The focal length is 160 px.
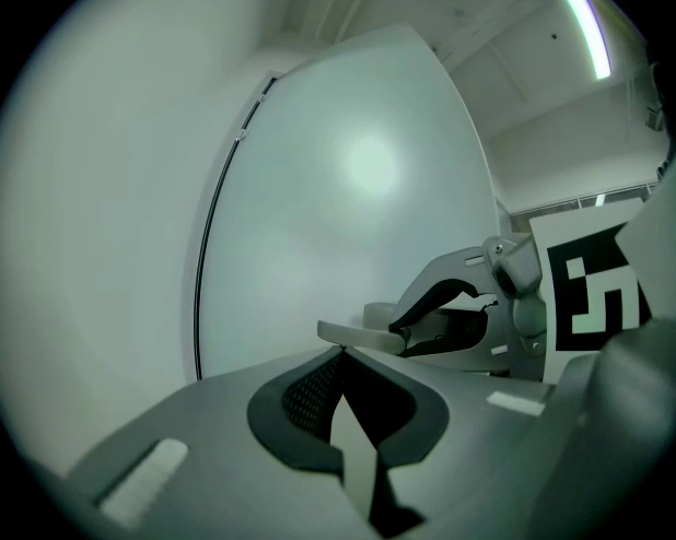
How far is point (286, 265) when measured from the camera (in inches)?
25.23

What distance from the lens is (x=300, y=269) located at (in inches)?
25.31

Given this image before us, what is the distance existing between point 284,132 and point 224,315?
896 millimetres

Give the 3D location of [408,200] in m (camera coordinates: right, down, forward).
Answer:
(0.322, -0.320, 0.691)

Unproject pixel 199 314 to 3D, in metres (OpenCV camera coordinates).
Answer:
(-0.562, 0.178, 0.547)

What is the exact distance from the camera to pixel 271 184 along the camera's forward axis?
2.177ft

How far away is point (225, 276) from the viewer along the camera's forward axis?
60.1cm

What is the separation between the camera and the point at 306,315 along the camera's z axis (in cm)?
62.9

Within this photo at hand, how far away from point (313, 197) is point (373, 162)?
340 millimetres

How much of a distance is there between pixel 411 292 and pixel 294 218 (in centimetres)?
61.5

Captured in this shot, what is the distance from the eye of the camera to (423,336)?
0.154 meters

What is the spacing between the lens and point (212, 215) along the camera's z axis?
0.583 meters

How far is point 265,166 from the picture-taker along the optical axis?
0.667 meters

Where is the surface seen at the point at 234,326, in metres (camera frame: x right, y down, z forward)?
(-0.412, 0.224, 0.579)

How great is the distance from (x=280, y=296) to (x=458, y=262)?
2.019 feet

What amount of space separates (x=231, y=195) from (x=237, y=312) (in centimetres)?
50.2

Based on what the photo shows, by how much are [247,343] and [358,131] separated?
1.126 metres

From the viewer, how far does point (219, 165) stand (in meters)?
0.573
